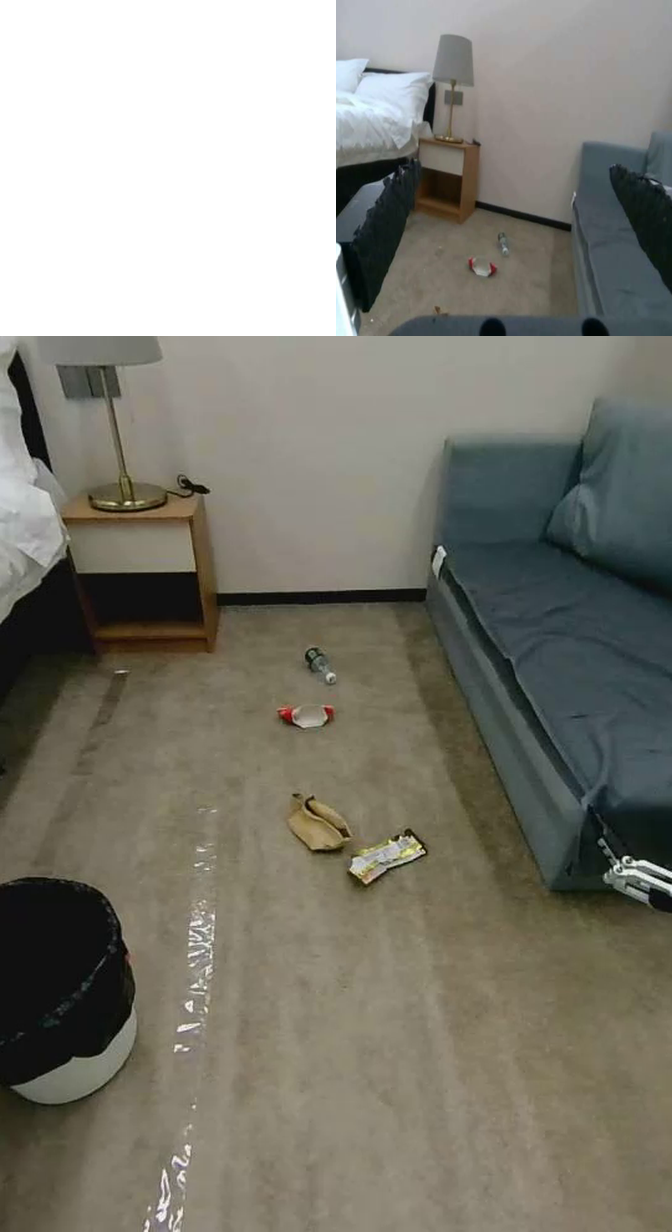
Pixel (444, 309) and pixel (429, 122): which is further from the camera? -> Pixel (429, 122).
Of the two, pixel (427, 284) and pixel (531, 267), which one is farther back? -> Pixel (531, 267).
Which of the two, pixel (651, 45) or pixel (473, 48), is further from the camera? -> Pixel (473, 48).
